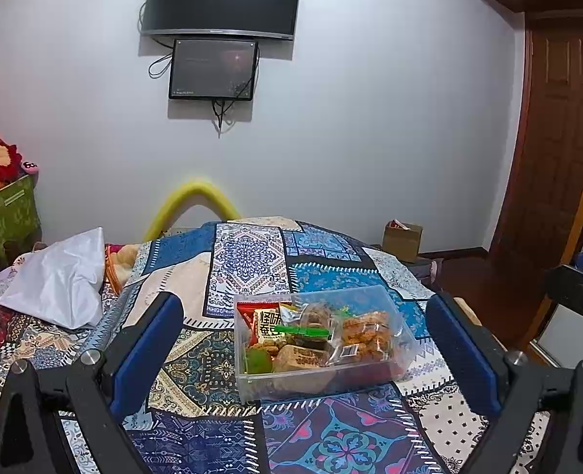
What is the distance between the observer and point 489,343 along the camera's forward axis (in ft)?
0.250

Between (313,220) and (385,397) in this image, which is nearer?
(385,397)

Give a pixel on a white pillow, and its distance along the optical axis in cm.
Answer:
(57, 283), 67.3 cm

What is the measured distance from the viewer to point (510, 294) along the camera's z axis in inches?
64.06

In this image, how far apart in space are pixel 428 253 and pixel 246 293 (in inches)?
68.24

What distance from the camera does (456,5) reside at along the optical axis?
121.9cm

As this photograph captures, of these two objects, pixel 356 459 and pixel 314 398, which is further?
pixel 314 398

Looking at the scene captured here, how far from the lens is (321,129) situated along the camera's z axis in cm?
143.0

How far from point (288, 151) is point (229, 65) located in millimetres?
521

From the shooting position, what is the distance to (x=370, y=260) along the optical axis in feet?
2.415

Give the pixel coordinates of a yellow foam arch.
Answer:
(195, 202)

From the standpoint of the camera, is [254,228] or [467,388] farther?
[254,228]

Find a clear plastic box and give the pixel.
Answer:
[324, 375]

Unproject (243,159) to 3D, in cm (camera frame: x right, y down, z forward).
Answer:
(-24.1, -37.8, 142.0)

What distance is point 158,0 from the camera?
92.2cm

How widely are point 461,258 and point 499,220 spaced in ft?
1.407

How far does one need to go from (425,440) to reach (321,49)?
1.527 meters

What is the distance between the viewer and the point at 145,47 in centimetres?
107.3

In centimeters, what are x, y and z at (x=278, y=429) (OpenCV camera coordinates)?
(-1.9, 24.7, 32.4)

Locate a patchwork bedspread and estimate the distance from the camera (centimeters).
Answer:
[333, 449], 29.1 centimeters

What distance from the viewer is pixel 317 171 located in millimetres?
1526
